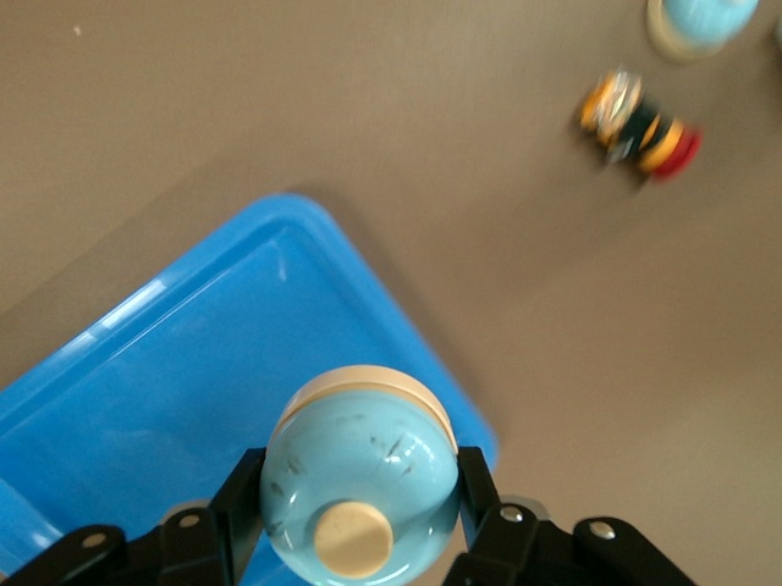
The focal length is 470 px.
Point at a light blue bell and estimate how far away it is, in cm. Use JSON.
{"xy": [361, 481], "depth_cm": 11.7}
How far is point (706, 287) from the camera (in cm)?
37.5
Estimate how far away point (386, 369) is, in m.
0.148
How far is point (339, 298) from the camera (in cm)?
34.1
